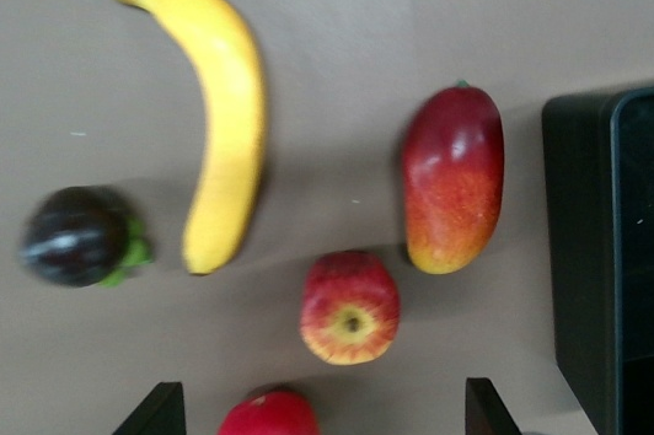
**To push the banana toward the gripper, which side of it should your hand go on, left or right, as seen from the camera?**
left

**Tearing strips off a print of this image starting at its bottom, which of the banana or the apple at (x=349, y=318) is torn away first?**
the apple

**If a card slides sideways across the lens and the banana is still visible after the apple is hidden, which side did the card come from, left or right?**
right

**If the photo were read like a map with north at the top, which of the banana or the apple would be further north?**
the banana

